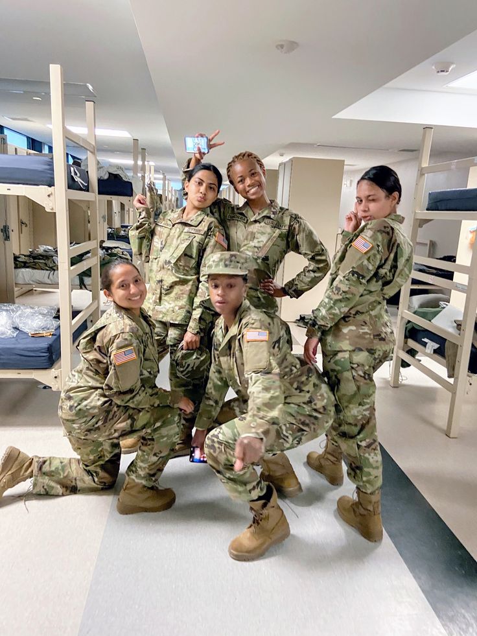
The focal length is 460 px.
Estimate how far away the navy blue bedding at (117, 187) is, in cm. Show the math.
Edge pixels: (97, 184), (132, 186)
Actual span ≈ 39.5 cm
Apparent span = √((132 − 97)² + (186 − 184)²) = 35 px
Distance = focal length × actual span ÷ apparent span = 460 × 39.5 ÷ 35 = 519.1 cm
